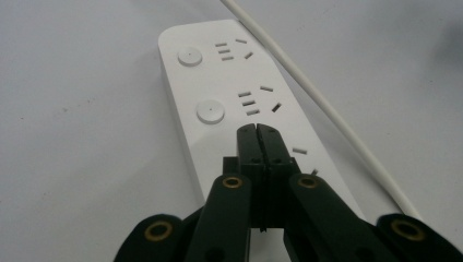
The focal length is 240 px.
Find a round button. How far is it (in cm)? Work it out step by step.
Location: (210, 108)
Edges: (197, 112), (224, 112)
Span in the image = 224 - 197 = 27 px
True span: about 1.4 cm
Distance = focal length * true span / span in the image = 240 * 1.4 / 27 = 12.4 cm
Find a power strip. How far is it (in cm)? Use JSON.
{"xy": [230, 93], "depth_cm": 13.5}
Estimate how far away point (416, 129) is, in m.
0.176
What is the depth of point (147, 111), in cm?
15.7
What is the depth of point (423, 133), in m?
0.174
